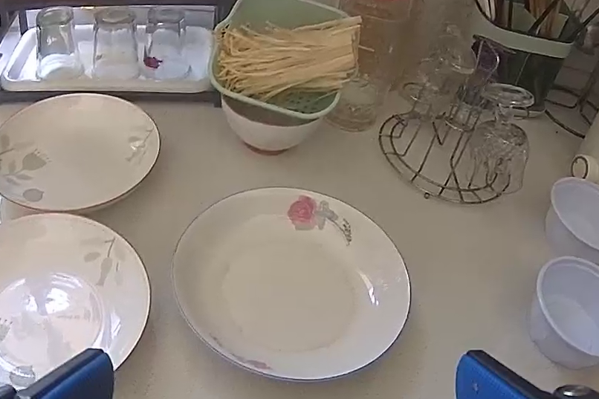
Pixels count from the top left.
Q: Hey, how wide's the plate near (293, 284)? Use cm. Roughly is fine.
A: about 20 cm
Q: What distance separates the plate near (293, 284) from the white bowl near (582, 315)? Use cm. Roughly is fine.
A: about 30 cm
